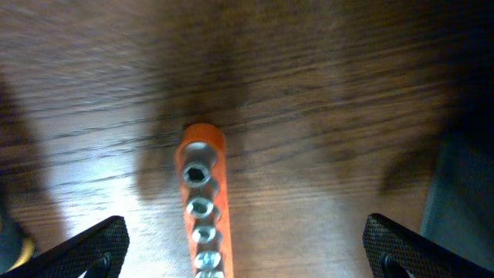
In the camera picture, the vertical way to aim at the orange socket rail at column 203, row 135 is up.
To reach the orange socket rail at column 203, row 135, the hand has to go left.
The distance from the camera to the orange socket rail at column 203, row 135 is 81 millimetres.
